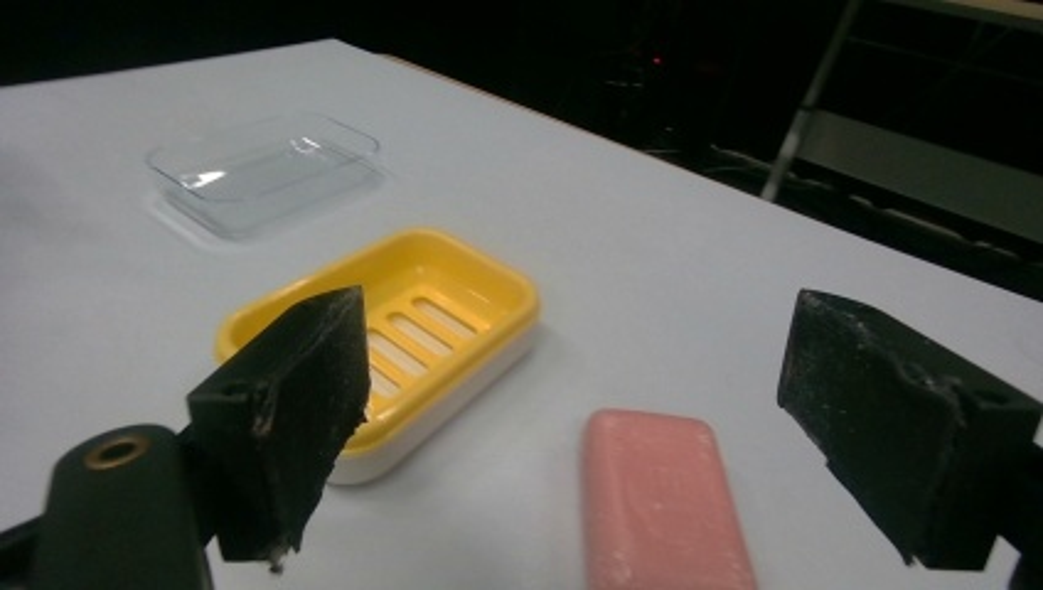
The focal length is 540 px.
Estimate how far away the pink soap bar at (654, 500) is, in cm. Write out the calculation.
Actual size ≈ 5.3 cm
Opposite edges: (584, 500), (731, 500)
Size in the image = 731 - 584 = 147 px
Distance from the camera = focal length × actual size / size in the image = 540 × 5.3 / 147 = 19.5 cm
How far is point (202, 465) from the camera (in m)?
0.06
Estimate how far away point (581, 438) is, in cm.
24.1
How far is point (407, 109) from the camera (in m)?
0.53
